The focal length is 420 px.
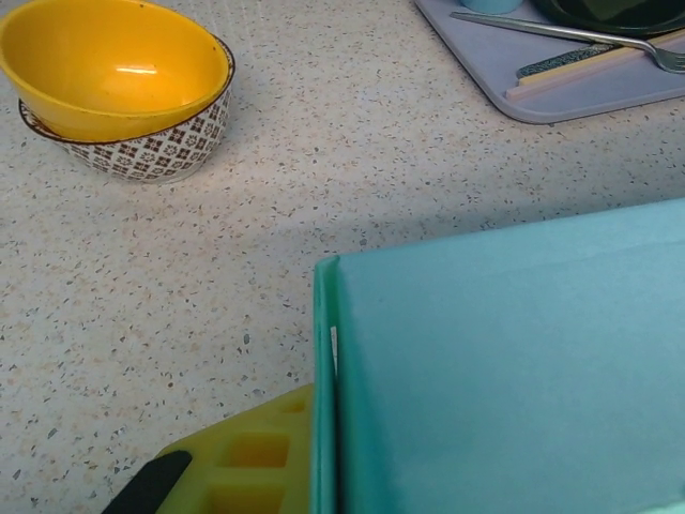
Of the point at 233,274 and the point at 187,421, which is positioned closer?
the point at 187,421

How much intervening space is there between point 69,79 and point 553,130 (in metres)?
0.312

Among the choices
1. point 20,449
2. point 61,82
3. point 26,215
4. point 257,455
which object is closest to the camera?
point 257,455

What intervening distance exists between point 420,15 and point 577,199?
0.239 metres

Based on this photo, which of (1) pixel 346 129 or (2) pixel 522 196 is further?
(1) pixel 346 129

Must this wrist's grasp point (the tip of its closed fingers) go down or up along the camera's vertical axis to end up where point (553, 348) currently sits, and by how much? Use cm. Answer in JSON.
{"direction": "up", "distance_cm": 1.7}

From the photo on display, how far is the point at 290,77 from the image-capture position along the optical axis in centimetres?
33.5

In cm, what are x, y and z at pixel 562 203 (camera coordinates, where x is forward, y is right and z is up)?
(25.8, 13.7, 3.3)

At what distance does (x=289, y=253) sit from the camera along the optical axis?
0.241 metres

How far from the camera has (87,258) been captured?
0.792 ft

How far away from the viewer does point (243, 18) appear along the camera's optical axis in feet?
1.271

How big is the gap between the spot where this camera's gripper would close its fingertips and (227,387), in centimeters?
12.3

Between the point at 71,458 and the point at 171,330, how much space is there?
0.069 metres

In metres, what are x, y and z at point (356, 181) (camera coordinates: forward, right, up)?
(0.271, 0.009, 0.049)

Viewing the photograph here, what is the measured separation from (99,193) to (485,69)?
300 millimetres

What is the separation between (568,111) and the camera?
0.290 metres

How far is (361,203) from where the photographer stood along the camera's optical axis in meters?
0.261

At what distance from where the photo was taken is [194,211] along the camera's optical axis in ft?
0.852

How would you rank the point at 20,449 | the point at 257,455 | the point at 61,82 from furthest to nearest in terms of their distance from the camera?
the point at 61,82 → the point at 20,449 → the point at 257,455

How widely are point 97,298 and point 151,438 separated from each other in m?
0.086

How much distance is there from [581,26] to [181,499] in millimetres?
428

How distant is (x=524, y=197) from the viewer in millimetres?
261

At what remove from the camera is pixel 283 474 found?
2.26 inches

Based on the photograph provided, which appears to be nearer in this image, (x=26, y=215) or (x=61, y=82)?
(x=61, y=82)

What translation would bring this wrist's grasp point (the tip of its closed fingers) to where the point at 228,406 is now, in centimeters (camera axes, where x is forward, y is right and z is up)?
(10.1, -5.4, -3.6)

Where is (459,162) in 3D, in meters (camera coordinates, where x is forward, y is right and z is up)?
(0.279, 0.079, 0.063)

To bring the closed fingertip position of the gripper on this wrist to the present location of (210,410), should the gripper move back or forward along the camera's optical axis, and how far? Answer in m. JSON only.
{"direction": "forward", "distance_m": 0.100}
